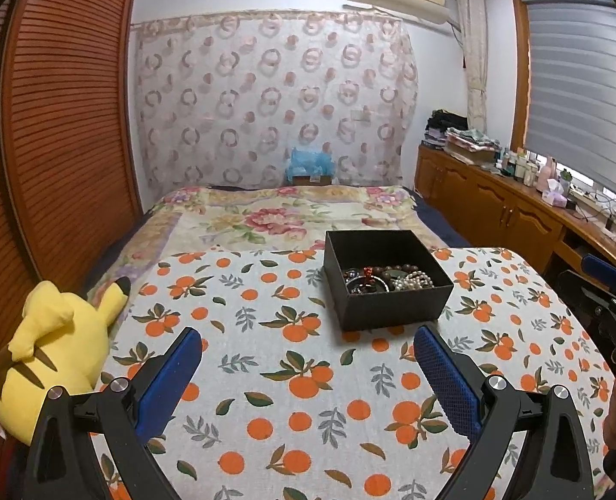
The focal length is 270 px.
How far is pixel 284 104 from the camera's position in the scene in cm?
183.1

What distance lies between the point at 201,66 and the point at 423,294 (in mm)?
2158

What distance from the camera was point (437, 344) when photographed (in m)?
0.091

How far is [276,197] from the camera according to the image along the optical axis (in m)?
1.379

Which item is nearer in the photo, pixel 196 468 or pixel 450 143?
pixel 196 468

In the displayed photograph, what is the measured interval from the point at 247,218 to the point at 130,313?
937 millimetres

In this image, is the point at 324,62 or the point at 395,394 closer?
the point at 395,394

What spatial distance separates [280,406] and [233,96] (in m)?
2.086

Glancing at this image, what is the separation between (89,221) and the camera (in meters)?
0.728

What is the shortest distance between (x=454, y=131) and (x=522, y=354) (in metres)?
1.857

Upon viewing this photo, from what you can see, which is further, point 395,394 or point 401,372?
point 401,372

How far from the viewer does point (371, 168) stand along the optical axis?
6.979ft

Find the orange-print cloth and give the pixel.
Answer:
[287, 412]

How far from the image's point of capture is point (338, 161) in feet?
6.919

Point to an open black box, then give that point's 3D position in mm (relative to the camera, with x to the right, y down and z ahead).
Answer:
[395, 310], at (93, 64, 268)

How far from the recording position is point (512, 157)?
4.583 ft

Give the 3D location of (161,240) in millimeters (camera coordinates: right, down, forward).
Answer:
(-550, -35, 883)

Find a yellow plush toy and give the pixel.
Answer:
[59, 340]

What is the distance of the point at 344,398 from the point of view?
0.211m

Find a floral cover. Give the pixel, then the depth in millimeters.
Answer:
[265,215], 1217 millimeters

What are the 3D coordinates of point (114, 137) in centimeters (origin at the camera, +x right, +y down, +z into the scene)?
(-84.8, -49.6, 85.1)
